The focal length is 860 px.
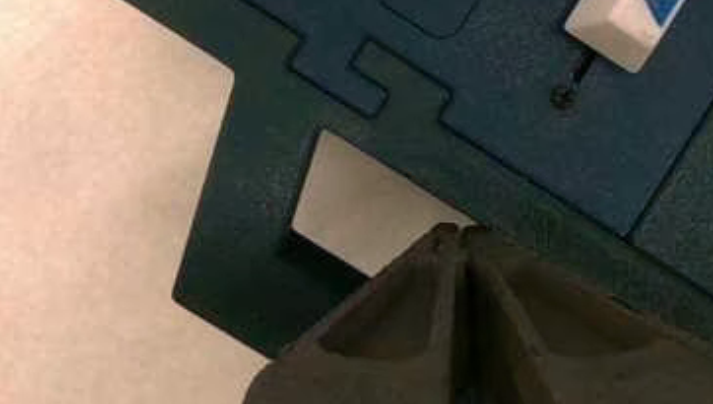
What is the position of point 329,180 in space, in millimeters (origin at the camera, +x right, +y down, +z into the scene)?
(-4, -4, 151)

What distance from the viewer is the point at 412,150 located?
0.471 feet

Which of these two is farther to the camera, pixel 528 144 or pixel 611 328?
pixel 528 144

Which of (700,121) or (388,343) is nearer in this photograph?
(388,343)

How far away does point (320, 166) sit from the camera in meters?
0.15

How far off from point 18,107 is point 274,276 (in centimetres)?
5.2

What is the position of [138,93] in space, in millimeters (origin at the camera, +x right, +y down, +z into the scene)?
(-37, -19, 146)

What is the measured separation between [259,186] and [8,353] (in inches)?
2.09

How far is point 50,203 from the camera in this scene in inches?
5.87

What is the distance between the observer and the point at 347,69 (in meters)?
0.14

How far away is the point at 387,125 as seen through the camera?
0.14 meters

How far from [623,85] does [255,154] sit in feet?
0.21

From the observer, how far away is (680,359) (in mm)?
86

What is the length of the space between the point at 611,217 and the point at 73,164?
0.302 ft

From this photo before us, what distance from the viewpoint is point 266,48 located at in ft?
0.46

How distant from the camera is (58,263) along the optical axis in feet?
0.50

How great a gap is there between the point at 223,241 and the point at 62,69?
0.04 m

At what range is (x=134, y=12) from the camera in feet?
0.47

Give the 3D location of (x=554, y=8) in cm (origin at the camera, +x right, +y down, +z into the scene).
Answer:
(3.3, -3.3, 13.9)
